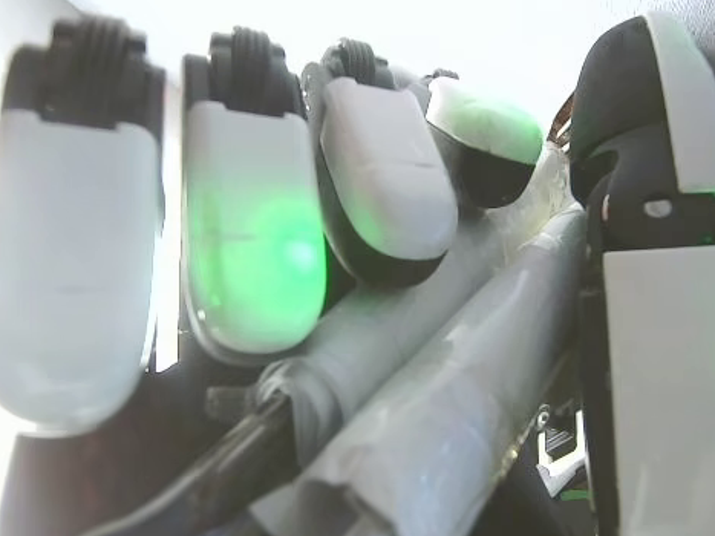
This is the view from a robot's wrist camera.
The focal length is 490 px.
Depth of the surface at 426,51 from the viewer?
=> around 22.5 centimeters
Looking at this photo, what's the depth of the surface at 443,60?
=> around 22.6 centimeters
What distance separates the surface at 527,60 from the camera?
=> around 20.2 centimeters
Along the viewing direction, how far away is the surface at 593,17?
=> around 16.3 centimeters
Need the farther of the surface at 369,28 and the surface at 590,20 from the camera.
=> the surface at 369,28
